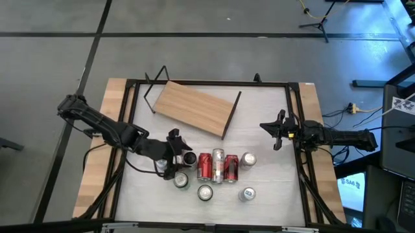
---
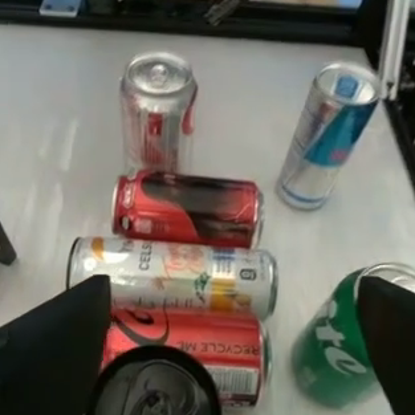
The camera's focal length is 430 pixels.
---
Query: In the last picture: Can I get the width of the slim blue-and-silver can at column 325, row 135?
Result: 4.9 centimeters
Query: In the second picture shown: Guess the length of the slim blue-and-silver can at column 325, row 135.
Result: 13.9 centimeters
